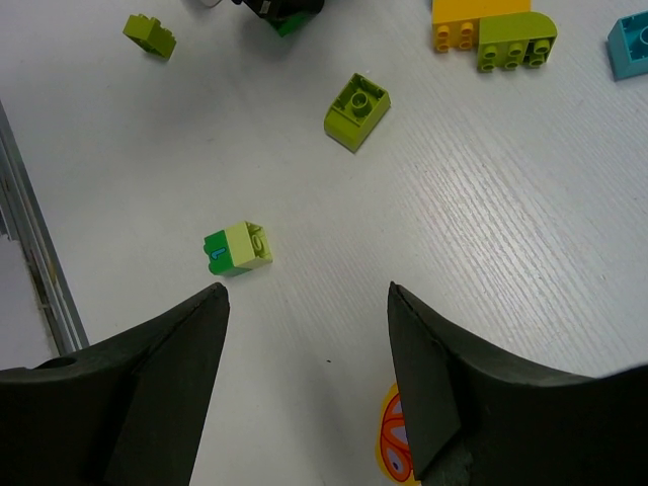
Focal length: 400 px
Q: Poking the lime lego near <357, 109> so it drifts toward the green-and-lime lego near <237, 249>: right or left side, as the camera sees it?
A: right
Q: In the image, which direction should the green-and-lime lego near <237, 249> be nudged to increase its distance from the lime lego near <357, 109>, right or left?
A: left
